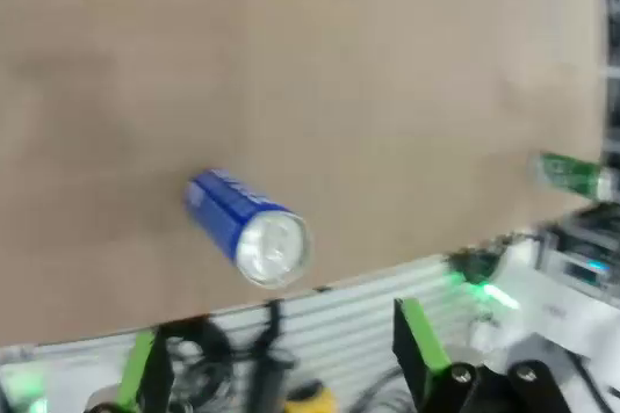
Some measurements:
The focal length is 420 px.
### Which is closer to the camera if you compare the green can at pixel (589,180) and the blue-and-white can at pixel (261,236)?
the blue-and-white can

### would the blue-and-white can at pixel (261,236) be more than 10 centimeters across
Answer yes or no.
no

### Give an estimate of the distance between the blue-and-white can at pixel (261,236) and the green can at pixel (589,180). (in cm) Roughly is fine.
50 centimeters

